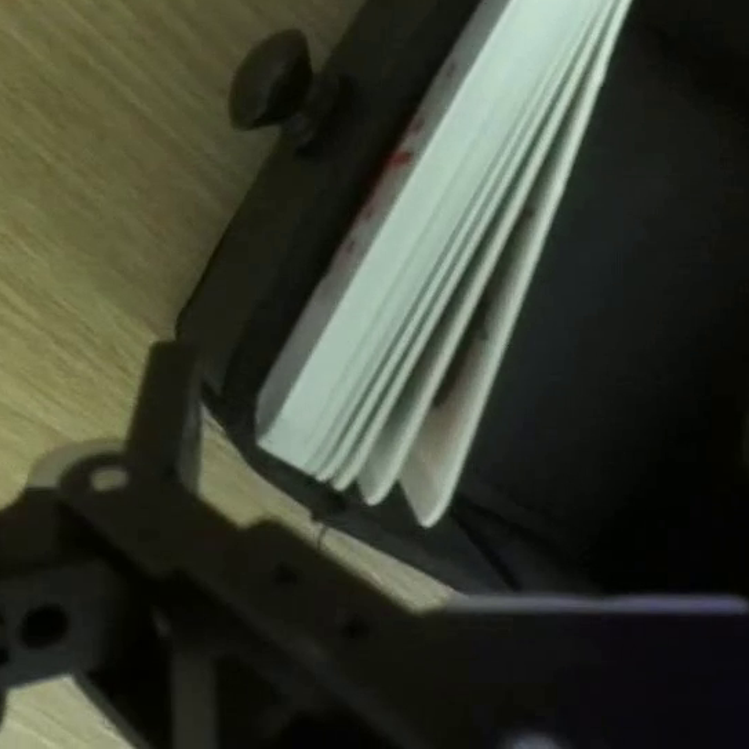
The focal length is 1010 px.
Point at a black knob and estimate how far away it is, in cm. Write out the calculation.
Position in the image: (271, 82)
Endpoints: (271, 35), (271, 124)
Span in pixels = 124 - 35 = 89 px
Real span: about 1.8 cm
Depth = focal length * real span / span in pixels = 1010 * 1.8 / 89 = 20.4 cm
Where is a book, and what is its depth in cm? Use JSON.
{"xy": [381, 378], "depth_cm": 14.9}
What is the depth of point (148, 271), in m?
0.24
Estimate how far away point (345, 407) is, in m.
0.15
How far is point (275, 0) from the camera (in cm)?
23.6
